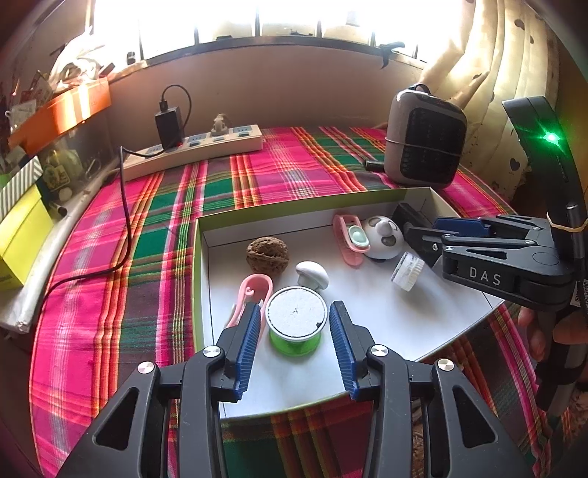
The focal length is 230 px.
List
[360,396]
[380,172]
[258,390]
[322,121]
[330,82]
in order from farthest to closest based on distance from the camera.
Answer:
1. [322,121]
2. [330,82]
3. [380,172]
4. [258,390]
5. [360,396]

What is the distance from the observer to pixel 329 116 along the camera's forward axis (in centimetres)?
48.0

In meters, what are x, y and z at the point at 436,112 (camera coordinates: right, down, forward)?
(0.173, -0.167, 0.196)

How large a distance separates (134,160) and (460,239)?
0.448 m

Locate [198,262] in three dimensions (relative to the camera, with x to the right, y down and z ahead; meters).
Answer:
(-0.066, 0.008, 0.147)

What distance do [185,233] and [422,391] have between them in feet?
0.733

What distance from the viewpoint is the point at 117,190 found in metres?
0.280

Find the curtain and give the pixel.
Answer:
(507, 74)

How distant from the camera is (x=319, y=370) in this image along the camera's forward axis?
0.125 metres

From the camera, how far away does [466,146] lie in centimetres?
52.0

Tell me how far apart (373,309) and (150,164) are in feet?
1.222

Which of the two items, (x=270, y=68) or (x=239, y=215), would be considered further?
(x=270, y=68)

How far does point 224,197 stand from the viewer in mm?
247

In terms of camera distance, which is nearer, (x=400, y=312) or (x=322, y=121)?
(x=400, y=312)

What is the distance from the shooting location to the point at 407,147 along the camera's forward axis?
0.233 metres

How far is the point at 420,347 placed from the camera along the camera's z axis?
0.132m

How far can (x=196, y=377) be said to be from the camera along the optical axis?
6.2cm

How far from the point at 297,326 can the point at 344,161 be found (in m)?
0.280
